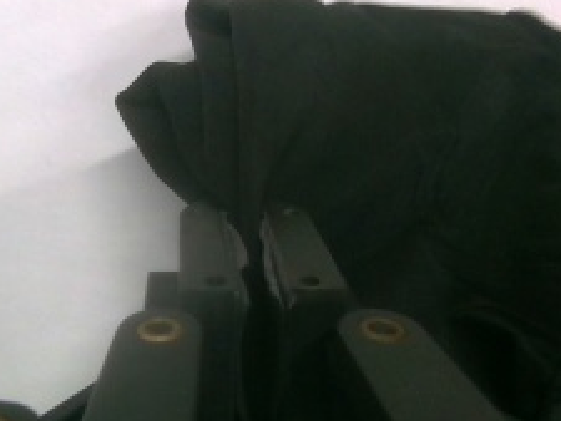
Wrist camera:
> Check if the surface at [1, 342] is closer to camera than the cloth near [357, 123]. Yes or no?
yes
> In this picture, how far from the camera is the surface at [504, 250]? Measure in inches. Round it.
approximately 6 inches
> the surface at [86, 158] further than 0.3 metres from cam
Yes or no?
no
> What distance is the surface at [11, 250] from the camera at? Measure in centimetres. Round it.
approximately 12 centimetres
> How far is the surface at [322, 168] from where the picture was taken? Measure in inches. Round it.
approximately 5 inches
